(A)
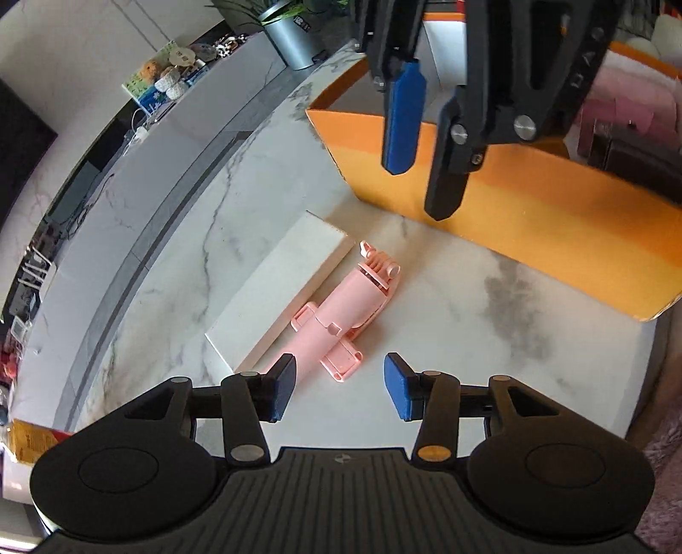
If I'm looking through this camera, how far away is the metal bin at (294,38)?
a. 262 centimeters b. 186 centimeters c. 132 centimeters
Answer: c
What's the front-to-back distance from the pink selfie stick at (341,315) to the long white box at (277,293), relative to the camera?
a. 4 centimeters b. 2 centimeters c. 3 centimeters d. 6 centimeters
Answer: a
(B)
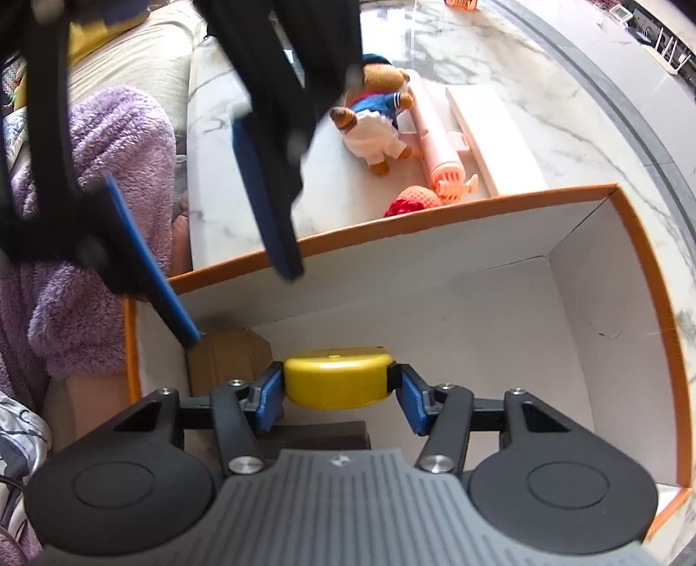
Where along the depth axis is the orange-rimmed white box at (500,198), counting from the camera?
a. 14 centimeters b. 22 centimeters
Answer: a
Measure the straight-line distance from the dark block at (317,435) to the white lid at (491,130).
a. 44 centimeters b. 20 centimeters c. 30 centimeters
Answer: c
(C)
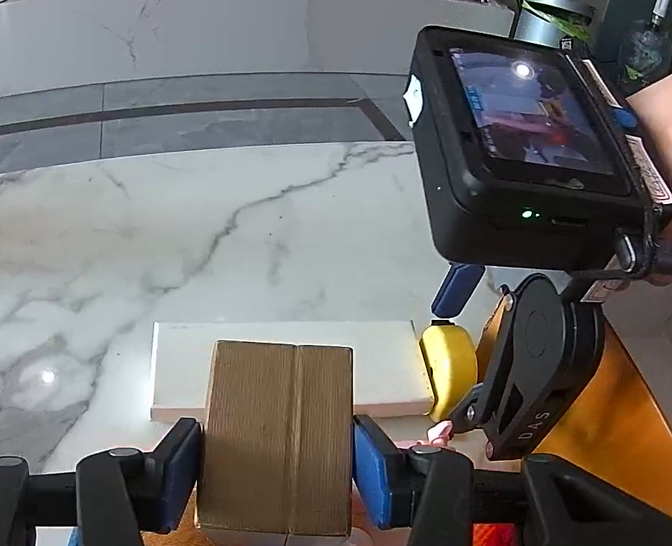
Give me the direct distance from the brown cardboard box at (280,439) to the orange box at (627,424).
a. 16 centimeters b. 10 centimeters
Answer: a
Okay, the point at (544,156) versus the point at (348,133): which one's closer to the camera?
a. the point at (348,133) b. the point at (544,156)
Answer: b
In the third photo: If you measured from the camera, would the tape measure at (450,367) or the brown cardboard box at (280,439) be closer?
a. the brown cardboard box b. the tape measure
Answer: a
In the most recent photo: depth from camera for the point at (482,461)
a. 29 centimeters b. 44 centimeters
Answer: a
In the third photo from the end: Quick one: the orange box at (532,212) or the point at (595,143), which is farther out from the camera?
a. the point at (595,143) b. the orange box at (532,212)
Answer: a
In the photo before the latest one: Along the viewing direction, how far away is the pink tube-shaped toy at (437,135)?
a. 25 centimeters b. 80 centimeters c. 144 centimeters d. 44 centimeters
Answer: a
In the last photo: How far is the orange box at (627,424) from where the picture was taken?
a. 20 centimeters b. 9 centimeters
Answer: a
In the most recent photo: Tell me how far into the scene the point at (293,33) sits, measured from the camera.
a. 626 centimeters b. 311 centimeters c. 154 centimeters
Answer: c
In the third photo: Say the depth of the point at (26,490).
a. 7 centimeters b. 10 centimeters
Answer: a
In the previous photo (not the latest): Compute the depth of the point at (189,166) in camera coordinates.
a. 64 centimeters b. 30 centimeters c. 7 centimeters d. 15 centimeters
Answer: b
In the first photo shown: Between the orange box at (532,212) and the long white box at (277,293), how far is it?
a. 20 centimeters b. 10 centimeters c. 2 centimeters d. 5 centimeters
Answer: a
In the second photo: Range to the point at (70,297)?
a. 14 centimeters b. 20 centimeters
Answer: b
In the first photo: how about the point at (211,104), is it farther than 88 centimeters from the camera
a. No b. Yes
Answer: b
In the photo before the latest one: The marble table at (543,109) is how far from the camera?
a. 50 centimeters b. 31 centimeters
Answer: b
